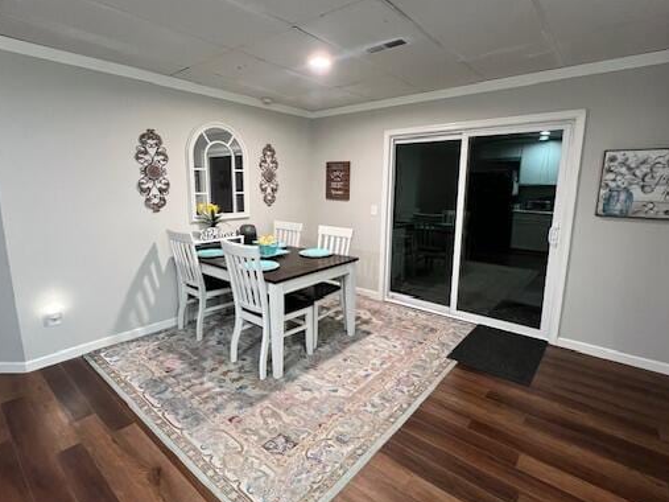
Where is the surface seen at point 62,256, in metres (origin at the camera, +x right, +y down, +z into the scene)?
(-2.21, 0.04, 2.68)

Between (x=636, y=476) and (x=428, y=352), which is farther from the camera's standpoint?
(x=428, y=352)

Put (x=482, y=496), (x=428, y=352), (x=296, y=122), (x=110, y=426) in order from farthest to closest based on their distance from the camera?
(x=296, y=122)
(x=428, y=352)
(x=110, y=426)
(x=482, y=496)

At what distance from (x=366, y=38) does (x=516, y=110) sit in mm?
1701

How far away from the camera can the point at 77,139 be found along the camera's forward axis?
8.62 ft

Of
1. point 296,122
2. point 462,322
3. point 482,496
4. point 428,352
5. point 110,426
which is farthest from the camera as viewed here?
point 296,122

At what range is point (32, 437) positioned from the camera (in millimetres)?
1910

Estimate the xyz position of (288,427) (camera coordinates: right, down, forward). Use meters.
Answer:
(-0.28, 1.06, 2.05)

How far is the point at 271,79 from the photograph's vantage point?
3150 millimetres

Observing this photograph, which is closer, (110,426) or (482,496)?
(482,496)

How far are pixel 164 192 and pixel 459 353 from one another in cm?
312

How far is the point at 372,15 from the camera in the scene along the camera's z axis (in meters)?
1.94

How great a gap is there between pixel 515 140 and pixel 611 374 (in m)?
2.19

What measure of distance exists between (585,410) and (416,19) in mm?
2727

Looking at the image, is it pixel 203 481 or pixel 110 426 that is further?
pixel 110 426

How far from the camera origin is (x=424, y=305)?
4.03 meters

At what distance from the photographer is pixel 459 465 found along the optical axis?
5.96ft

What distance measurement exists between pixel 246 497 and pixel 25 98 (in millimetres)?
3002

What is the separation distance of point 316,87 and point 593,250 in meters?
2.96

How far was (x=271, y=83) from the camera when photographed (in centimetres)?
327

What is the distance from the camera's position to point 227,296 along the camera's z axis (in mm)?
3803

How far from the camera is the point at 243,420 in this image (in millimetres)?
2094

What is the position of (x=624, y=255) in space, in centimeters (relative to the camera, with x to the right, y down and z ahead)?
(235, 3, 277)
